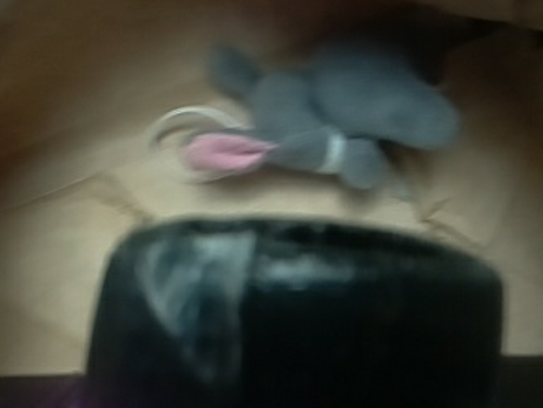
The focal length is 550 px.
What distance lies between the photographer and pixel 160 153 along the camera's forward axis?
20.3 cm

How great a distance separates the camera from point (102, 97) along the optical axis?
0.197 metres

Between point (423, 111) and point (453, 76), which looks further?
point (453, 76)

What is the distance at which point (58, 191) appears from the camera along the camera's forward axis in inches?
7.87

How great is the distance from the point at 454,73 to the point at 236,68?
8.0 centimetres

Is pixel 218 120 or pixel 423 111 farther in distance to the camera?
pixel 218 120

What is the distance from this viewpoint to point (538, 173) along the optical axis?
19.9 cm

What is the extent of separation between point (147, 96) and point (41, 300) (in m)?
0.085

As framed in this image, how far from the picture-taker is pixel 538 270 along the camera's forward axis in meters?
0.194

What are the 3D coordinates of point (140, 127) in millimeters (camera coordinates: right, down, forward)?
(-49, -29, 204)

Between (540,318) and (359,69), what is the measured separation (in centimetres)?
10.7

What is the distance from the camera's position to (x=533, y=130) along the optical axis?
0.659 feet

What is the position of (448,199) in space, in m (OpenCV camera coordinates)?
(0.064, -0.002, 0.200)

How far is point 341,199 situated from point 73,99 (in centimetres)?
10.5

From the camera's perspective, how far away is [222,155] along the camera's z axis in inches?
6.70

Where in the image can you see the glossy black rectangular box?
(297, 374)

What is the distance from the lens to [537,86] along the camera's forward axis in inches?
7.74
